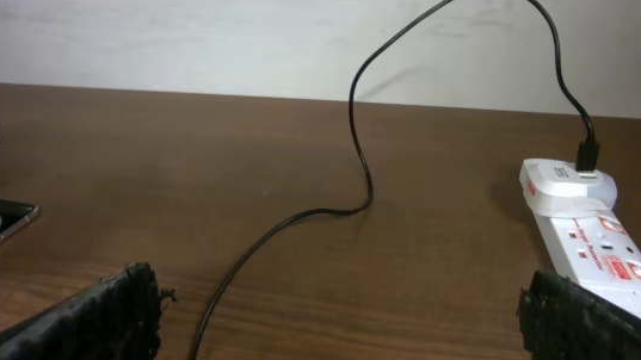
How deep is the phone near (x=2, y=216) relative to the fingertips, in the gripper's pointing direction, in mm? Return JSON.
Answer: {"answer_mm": 236}
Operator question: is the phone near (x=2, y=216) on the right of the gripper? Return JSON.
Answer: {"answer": false}
